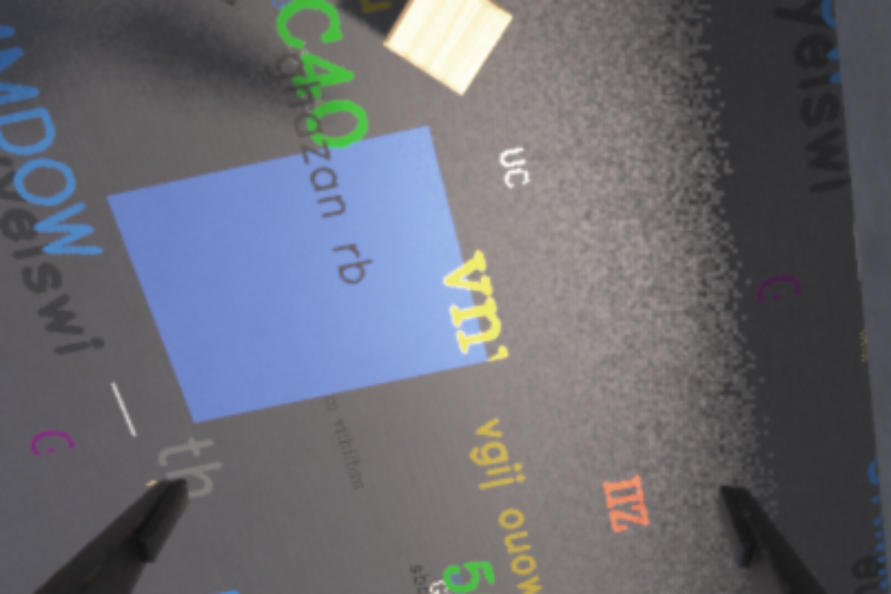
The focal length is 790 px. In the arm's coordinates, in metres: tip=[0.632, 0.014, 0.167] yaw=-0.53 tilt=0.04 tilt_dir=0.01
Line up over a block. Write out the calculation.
Block: pixel (448, 27)
Spot straight below the gripper: (473, 232)
Error right in the image ≈ -0.006 m
Error up in the image ≈ 0.070 m
Image right, in the arm's axes = (cos(yaw), sin(yaw)) = (cos(-0.53), sin(-0.53)) = (0.863, -0.506)
Image up, in the arm's axes = (-sin(yaw), cos(yaw)) = (0.506, 0.863)
Move = error right × image right + error up × image up = -0.006 × (0.863, -0.506) + 0.070 × (0.506, 0.863) = (0.030, 0.063) m
New position = tip + move = (0.632, 0.014) + (0.030, 0.063) = (0.662, 0.077) m
Distance to move = √(0.030² + 0.063²) = 0.070 m
Lined up before the move (within 0.02 m)? 0.070 ≥ 0.02, so no
